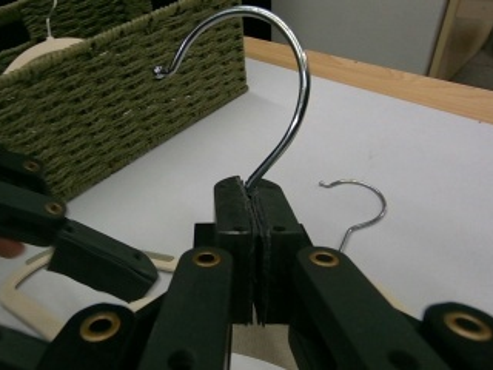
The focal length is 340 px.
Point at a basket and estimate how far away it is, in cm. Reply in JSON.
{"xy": [80, 111], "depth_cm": 27.9}
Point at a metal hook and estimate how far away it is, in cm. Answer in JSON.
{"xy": [322, 184], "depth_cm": 27.0}
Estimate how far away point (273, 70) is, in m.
0.427
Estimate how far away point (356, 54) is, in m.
1.382
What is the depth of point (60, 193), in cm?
29.6
